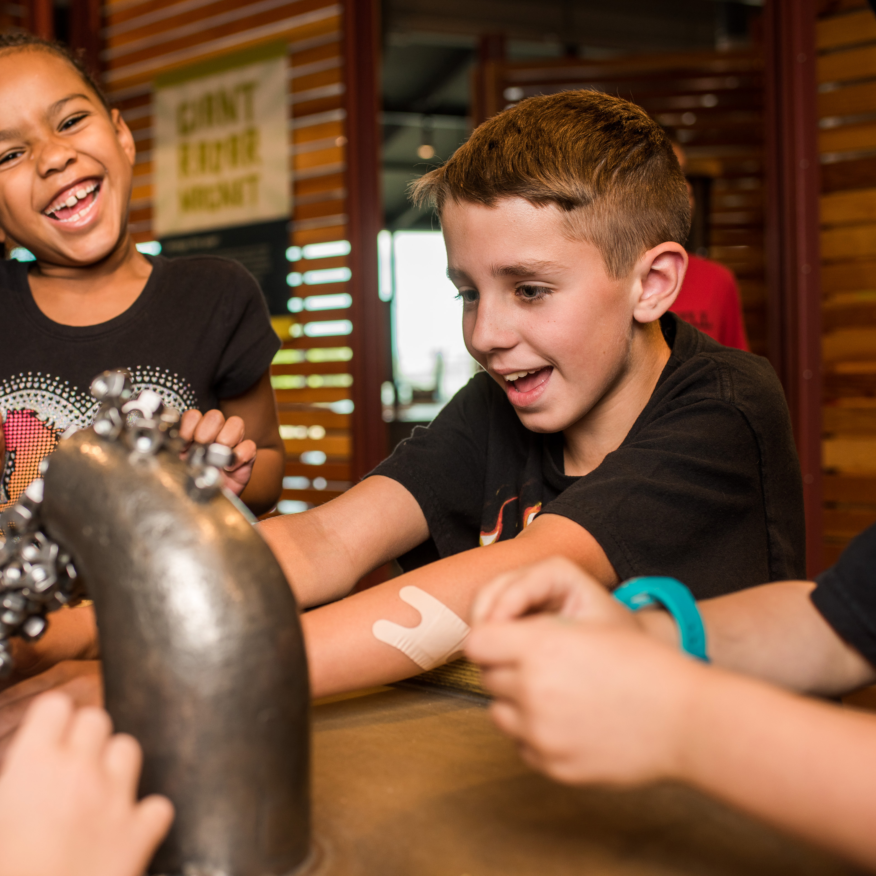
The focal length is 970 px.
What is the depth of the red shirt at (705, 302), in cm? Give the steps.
Endpoints: (670, 308), (746, 335)
True size: about 22.1 cm
Size in the image = sqrt((746 - 670)^2 + (335 - 308)^2) = 81 px
Distance = focal length * true size / size in the image = 970 * 22.1 / 81 = 264.7 cm
